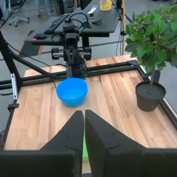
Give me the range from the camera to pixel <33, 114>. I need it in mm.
780 mm, roughly.
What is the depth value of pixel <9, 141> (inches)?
About 26.3 in.
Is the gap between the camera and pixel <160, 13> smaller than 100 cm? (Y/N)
Y
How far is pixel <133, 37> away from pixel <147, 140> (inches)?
Around 15.7 in, point to point.
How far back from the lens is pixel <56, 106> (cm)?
61.0 cm from the camera.
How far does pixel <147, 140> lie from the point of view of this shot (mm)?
The depth is 651 mm.
